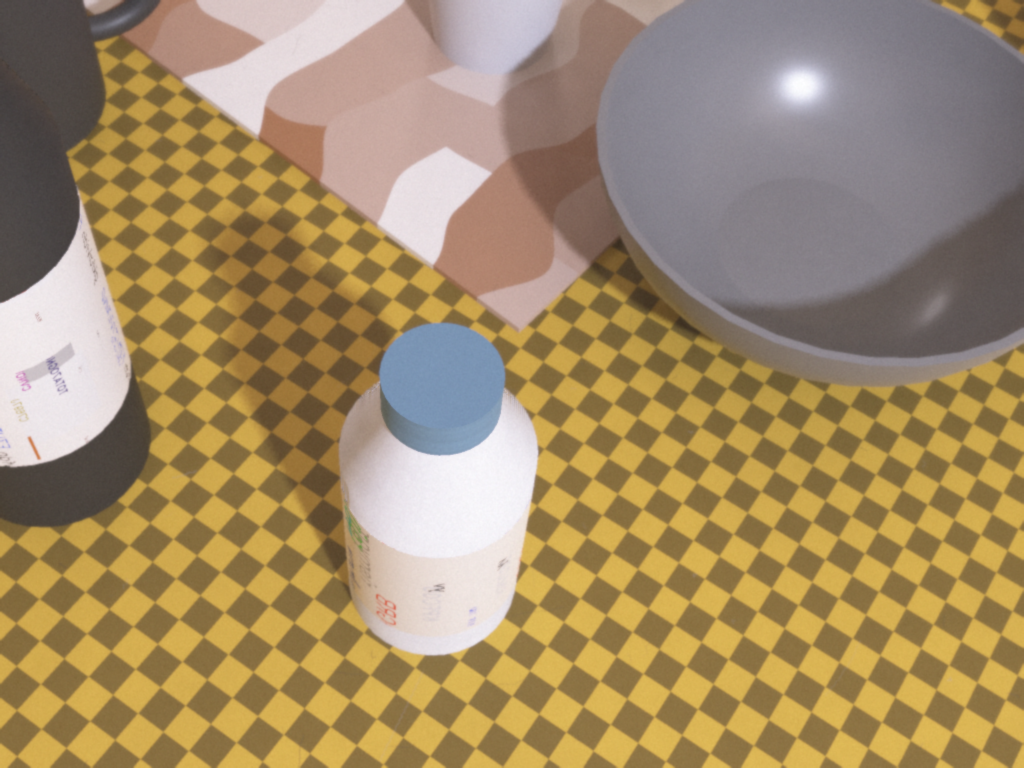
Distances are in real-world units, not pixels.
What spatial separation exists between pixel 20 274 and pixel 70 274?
0.75 inches

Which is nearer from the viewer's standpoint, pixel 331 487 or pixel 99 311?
pixel 99 311

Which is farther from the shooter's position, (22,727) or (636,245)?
(636,245)

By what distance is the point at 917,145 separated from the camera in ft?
1.661

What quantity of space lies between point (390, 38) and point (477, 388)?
0.264 metres

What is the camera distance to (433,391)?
31.8 centimetres

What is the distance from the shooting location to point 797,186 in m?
0.507

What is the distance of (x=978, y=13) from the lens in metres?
0.576

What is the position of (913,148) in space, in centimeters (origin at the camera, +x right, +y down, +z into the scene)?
(15.2, -8.9, 50.7)

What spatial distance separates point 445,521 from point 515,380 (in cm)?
13.2

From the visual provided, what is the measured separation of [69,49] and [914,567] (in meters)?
0.336

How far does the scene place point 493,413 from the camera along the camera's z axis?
1.049 feet

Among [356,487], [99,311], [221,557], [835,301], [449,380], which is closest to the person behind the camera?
[449,380]

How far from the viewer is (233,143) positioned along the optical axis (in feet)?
1.666

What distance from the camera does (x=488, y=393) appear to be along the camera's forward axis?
0.319 meters

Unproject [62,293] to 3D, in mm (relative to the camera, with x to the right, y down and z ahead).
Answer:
(-114, -23, 340)

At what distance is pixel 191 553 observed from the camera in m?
0.418

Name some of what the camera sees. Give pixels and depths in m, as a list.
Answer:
- bowl (825, 183): 0.509 m
